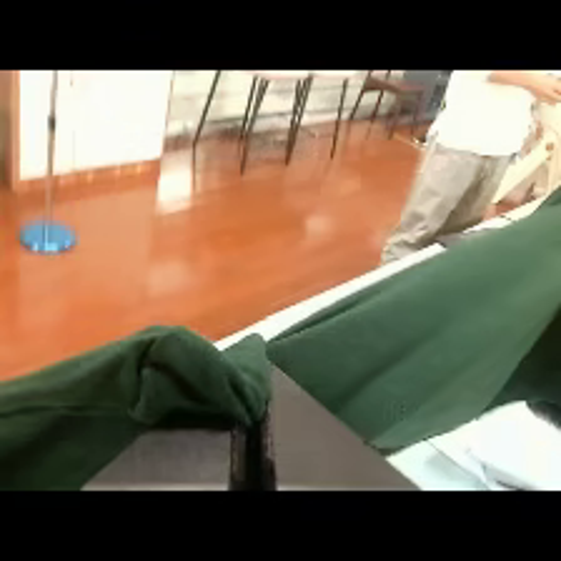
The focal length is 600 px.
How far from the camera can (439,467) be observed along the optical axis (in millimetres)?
1002
